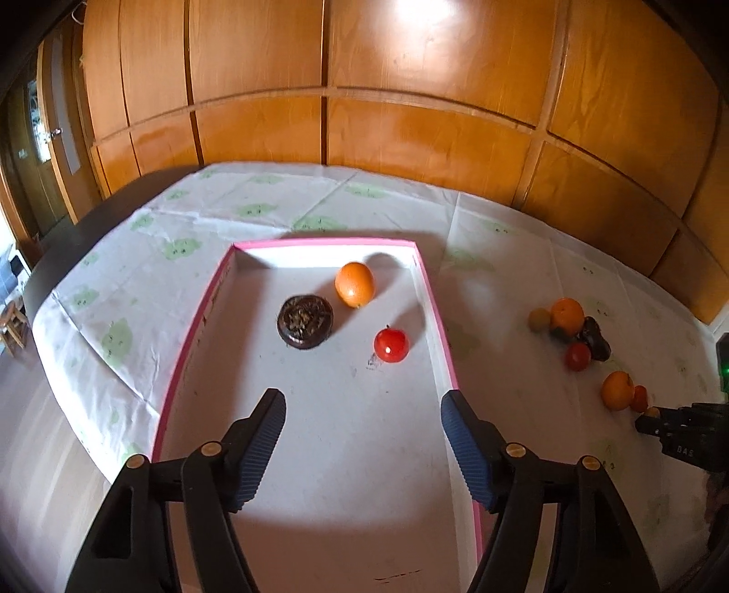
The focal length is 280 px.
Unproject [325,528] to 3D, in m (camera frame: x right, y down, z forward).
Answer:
(-0.021, 0.123, 0.129)

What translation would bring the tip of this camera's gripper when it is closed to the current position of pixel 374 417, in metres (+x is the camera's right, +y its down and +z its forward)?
(0.008, 0.032, 0.048)

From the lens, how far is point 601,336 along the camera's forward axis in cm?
20.6

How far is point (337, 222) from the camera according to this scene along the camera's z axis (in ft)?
1.09

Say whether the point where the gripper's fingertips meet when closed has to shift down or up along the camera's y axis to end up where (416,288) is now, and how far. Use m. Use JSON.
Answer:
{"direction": "up", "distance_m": 0.062}

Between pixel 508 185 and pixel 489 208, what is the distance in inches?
2.92

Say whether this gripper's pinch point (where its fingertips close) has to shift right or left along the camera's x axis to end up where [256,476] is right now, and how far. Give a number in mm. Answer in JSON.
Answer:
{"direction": "left", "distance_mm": 33}

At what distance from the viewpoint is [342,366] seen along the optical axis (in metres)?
0.20

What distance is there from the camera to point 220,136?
1.650ft

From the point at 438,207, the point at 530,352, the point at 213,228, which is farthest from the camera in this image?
the point at 438,207

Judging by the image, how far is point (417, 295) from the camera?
0.25 metres

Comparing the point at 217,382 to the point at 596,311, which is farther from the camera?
the point at 596,311

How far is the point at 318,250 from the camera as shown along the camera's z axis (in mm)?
264

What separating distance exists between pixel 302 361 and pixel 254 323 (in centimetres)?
5.8

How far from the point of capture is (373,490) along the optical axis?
14.7 cm

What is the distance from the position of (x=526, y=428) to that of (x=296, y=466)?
16.9cm

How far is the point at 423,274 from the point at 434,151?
0.32 m

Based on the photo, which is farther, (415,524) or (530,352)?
(530,352)

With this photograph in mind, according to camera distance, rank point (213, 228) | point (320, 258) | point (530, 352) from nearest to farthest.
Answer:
1. point (530, 352)
2. point (320, 258)
3. point (213, 228)

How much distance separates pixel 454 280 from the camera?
0.28 metres

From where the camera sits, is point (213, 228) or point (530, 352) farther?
point (213, 228)

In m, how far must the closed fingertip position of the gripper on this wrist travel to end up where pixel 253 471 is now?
0.07

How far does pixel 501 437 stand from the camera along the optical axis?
77mm

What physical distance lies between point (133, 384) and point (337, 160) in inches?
19.80

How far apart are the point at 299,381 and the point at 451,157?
439 millimetres

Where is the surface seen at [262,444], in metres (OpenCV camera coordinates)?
(-0.033, 0.042, 0.082)

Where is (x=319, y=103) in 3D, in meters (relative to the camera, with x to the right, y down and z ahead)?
(-0.081, -0.400, 0.406)
